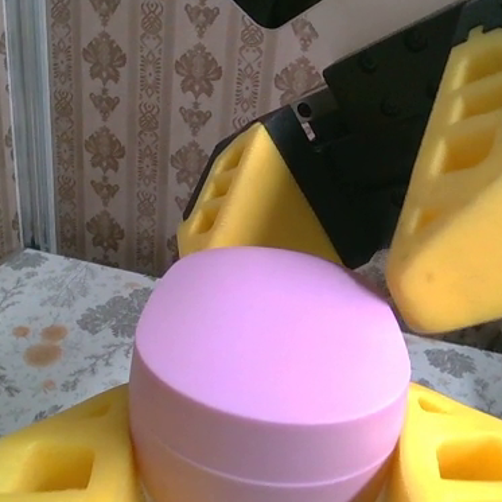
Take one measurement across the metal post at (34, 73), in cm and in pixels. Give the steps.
True size ≈ 5.6 cm
Opposite edges: (9, 75), (49, 73)
Size in pixels = sqrt((49 - 9)^2 + (75 - 73)^2) = 40 px
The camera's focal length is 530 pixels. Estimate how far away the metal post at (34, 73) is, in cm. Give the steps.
Depth = focal length * true size / size in pixels = 530 * 5.6 / 40 = 74.2 cm
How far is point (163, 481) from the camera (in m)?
0.072
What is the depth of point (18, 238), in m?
0.848
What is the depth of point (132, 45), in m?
0.725
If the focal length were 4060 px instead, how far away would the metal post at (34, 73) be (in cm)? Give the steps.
Depth = focal length * true size / size in pixels = 4060 * 5.6 / 40 = 568.4 cm
